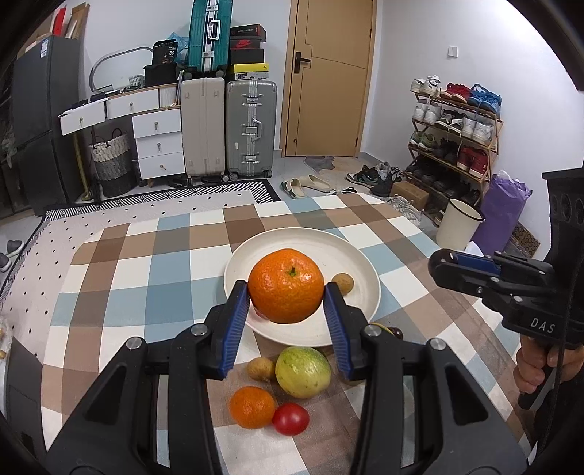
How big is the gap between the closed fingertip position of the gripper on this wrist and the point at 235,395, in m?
0.152

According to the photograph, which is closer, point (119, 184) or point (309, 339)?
point (309, 339)

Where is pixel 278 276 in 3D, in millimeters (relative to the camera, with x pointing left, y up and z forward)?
(4, -24, 117)

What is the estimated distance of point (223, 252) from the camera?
400mm

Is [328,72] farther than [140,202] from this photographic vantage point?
Yes

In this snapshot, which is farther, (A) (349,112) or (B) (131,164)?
(A) (349,112)

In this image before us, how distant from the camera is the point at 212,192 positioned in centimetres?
173.2

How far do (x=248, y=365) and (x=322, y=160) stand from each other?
260.0 centimetres

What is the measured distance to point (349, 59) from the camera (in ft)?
6.618

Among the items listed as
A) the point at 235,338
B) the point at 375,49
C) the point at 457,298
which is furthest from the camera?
the point at 375,49

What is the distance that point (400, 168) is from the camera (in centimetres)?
225.4

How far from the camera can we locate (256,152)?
186.0 cm

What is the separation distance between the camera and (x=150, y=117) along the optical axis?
1.417 m

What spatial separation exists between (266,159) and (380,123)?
159.9 centimetres

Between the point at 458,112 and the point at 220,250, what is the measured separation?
1.964 m

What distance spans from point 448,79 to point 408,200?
1.300 meters

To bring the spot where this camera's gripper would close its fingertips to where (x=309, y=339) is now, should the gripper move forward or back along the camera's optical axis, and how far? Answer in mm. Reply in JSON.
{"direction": "forward", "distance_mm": 135}

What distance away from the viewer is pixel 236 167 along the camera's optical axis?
1895 millimetres

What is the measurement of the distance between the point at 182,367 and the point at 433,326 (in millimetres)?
372

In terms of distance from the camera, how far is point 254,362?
21.7 cm

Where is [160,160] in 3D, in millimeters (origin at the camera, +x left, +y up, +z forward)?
(1081, 600, 1666)

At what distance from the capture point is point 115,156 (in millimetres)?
1460

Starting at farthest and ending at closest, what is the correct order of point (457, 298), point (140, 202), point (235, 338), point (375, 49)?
point (375, 49), point (140, 202), point (457, 298), point (235, 338)

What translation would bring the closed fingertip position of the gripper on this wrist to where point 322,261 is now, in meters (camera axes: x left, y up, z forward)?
(-0.065, -0.021, 0.261)

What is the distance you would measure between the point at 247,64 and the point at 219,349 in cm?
201.0

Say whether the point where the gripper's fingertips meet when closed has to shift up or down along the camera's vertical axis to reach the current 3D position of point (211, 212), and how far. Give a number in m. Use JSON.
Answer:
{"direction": "up", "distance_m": 0.075}

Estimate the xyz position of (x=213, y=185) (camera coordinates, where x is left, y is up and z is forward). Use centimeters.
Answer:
(61.8, 38.2, 184.0)
